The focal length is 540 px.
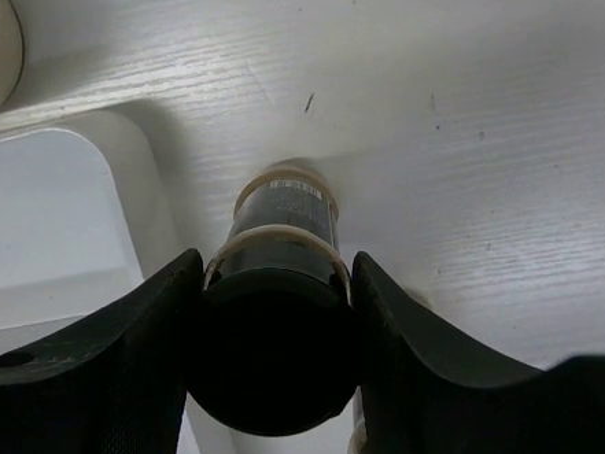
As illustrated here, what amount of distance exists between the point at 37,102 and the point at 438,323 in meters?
0.187

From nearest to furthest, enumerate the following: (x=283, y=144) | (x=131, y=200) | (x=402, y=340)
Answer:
(x=402, y=340) → (x=131, y=200) → (x=283, y=144)

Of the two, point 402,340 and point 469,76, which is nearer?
point 402,340

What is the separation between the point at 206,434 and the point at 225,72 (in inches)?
5.92

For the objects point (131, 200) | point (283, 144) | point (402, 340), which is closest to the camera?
point (402, 340)

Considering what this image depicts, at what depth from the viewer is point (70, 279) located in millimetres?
236

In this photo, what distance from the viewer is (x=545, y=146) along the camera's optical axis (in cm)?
20.5

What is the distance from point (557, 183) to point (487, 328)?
68mm

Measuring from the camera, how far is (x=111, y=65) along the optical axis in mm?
205

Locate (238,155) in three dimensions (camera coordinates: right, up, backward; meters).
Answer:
(-0.026, 0.029, -0.214)

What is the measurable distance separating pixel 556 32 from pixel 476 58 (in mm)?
29

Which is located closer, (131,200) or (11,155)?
(131,200)

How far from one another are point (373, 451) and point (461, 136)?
0.446 ft

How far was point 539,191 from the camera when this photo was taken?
0.693 ft

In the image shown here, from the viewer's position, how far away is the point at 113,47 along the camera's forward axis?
0.203 m

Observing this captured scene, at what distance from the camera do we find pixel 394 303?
0.104 m

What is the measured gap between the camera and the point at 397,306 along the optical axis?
0.103 metres

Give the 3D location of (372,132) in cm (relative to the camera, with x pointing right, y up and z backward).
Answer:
(2.7, 3.7, -20.8)

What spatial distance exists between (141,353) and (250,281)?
0.027 metres

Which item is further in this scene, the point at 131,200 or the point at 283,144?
the point at 283,144

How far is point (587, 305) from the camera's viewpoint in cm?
22.6

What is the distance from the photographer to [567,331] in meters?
0.231

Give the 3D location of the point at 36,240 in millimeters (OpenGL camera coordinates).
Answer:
(-115, -6, -231)
